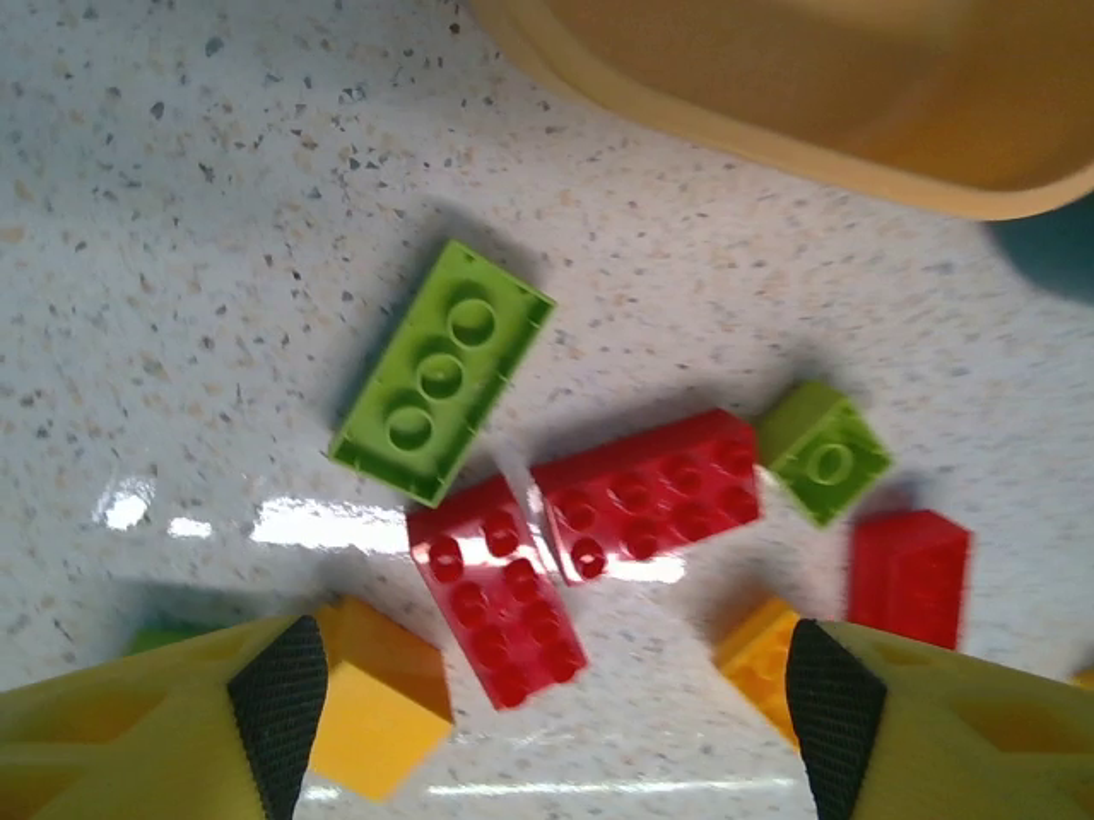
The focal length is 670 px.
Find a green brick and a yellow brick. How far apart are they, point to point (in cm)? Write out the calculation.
Green brick: pixel (469, 328), depth ≈ 17.1 cm
Yellow brick: pixel (385, 718), depth ≈ 17.4 cm
Offset across the image ≈ 10.4 cm
Depth offset = 17.4 − 17.1 = 0.3 cm
Distance = √(offset across the image² + depth offset²) = √(10.4² + 0.3²) = 10.4 cm
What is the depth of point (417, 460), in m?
0.177
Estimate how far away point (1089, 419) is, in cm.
25.0
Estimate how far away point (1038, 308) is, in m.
0.227
